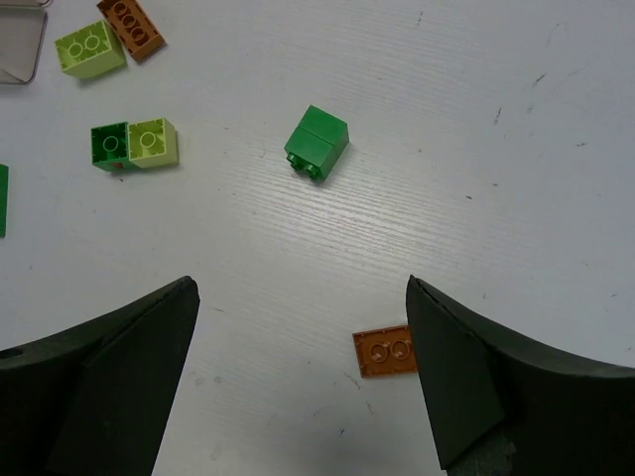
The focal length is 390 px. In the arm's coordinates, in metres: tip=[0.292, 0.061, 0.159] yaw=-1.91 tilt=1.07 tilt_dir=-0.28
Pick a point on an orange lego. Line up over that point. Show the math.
Orange lego: pixel (384, 349)
Where the gripper would land: (332, 300)
Error right in the image ≈ 0.038 m
Error up in the image ≈ -0.034 m
Image right, in the arm's axes = (cos(yaw), sin(yaw)) = (cos(-1.91), sin(-1.91)) = (-0.333, -0.943)
Image up, in the arm's axes = (-sin(yaw), cos(yaw)) = (0.943, -0.333)
Move = error right × image right + error up × image up = 0.038 × (-0.333, -0.943) + (-0.034) × (0.943, -0.333) = (-0.045, -0.025) m
Target = tip + move = (0.292, 0.061) + (-0.045, -0.025) = (0.247, 0.036) m
Length of the move = √((-0.045)² + (-0.025)²) = 0.051 m
Already lined up (within 0.02 m)? 0.051 ≥ 0.02, so no
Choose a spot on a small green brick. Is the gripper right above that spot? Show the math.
Small green brick: pixel (89, 52)
Where the gripper would land: (332, 300)
Error right in the image ≈ -0.208 m
Error up in the image ≈ 0.211 m
Image right, in the arm's axes = (cos(yaw), sin(yaw)) = (cos(-1.91), sin(-1.91)) = (-0.333, -0.943)
Image up, in the arm's axes = (-sin(yaw), cos(yaw)) = (0.943, -0.333)
Move = error right × image right + error up × image up = -0.208 × (-0.333, -0.943) + 0.211 × (0.943, -0.333) = (0.268, 0.126) m
Target = tip + move = (0.292, 0.061) + (0.268, 0.126) = (0.560, 0.187) m
Length of the move = √(0.268² + 0.126²) = 0.296 m
Lined up (within 0.02 m)? 0.296 ≥ 0.02, so no
